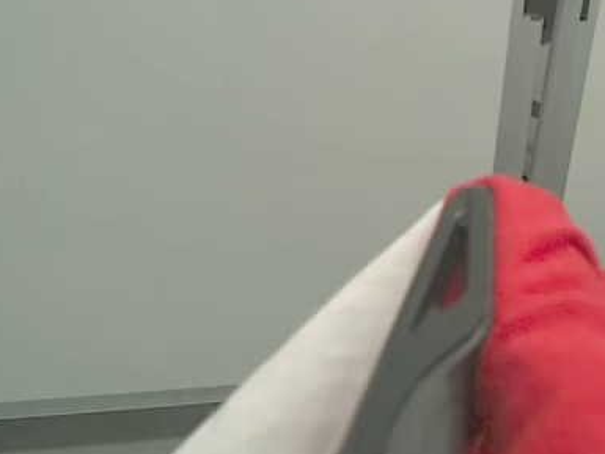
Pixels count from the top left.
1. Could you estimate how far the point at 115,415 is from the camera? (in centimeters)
90.4 cm
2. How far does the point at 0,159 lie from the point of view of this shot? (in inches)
27.3 in
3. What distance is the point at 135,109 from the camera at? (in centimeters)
68.0 cm
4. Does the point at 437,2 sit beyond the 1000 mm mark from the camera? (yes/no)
no
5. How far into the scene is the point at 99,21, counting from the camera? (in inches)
25.3 in
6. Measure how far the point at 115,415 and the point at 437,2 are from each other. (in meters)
0.560 m
